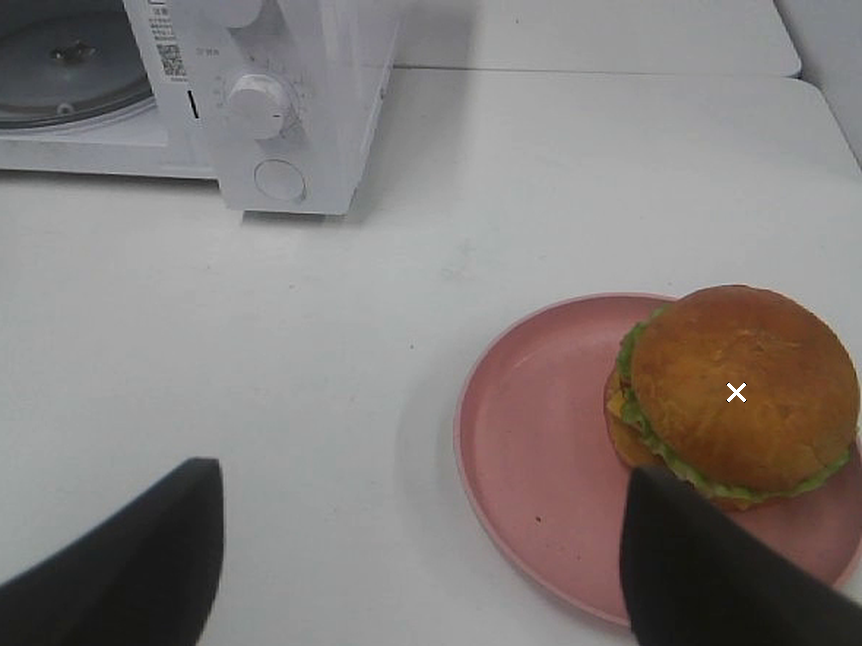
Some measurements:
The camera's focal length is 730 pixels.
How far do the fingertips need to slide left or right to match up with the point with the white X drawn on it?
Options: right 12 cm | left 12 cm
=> right 12 cm
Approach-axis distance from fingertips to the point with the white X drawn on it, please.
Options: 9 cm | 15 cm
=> 15 cm
